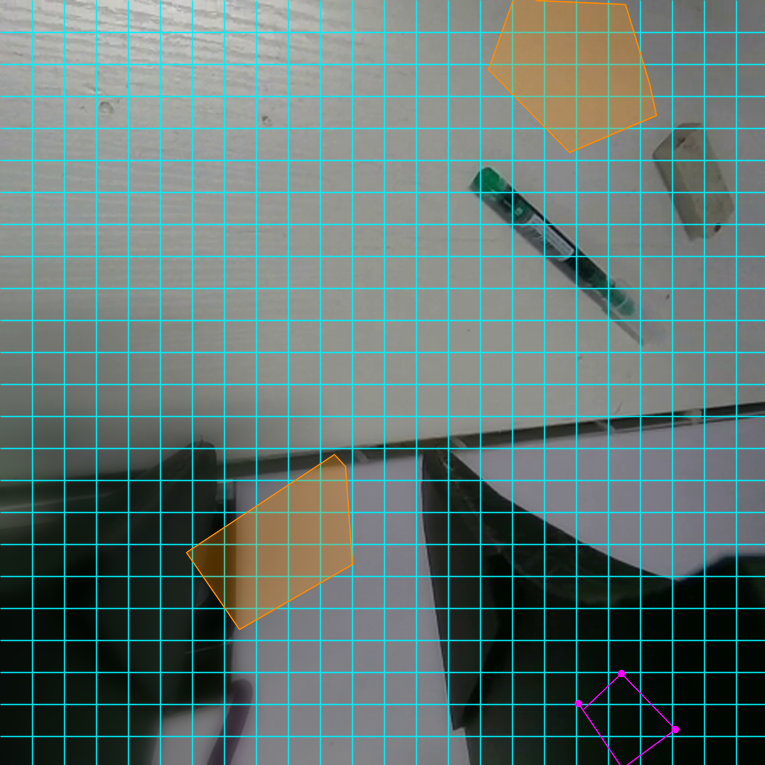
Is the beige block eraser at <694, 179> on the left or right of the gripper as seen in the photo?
right
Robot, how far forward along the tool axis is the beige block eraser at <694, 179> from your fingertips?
about 7.1 inches
